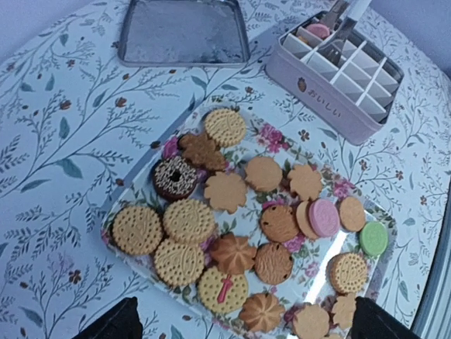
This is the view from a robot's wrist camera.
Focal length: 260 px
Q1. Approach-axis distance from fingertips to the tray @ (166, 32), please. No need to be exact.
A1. Roughly 34 cm.

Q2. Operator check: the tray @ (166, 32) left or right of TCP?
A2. Left, as far as I can tell.

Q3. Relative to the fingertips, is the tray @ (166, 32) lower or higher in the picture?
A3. In the picture, the tray @ (166, 32) appears higher than the fingertips.

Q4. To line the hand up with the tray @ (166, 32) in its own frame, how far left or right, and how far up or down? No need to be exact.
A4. Shift 12 cm to the left and 14 cm up.

